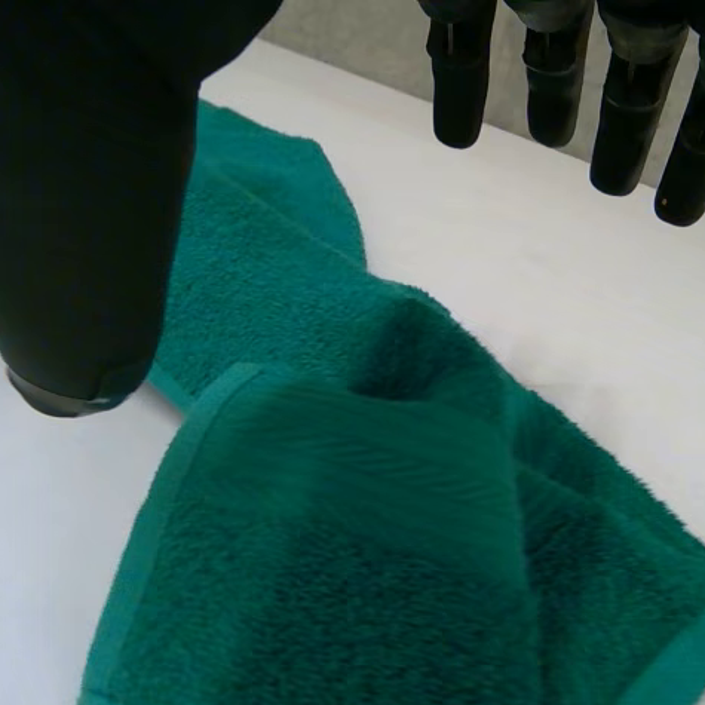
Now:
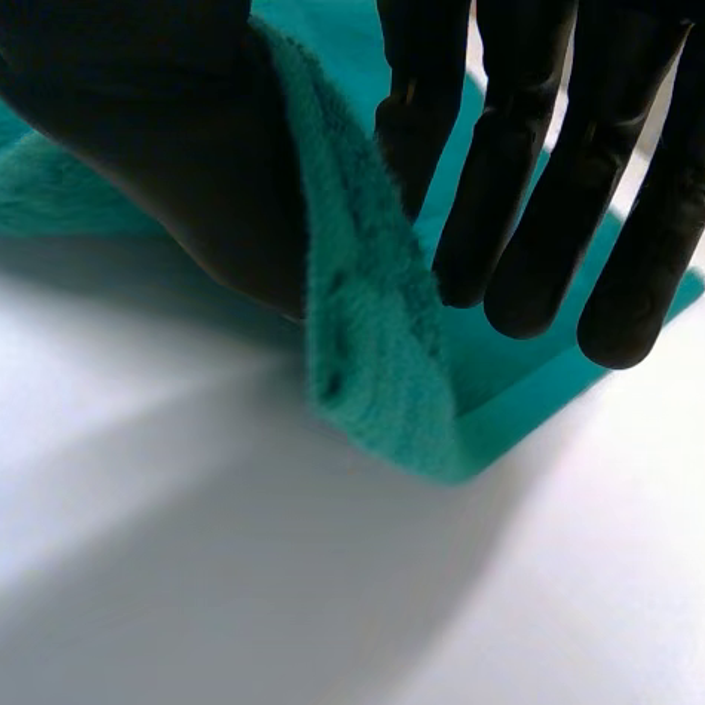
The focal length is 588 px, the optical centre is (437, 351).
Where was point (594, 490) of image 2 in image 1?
out of view
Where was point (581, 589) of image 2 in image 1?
out of view
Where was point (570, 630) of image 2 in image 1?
out of view
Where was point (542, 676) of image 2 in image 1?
out of view
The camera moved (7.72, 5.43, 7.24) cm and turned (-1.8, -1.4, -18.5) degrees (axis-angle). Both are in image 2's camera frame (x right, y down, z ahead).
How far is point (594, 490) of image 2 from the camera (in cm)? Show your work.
Match in image 1: out of view, so can't triangulate
Depth: about 20.7 cm
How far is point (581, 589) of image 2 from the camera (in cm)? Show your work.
Match in image 1: out of view, so can't triangulate
Depth: about 17.5 cm
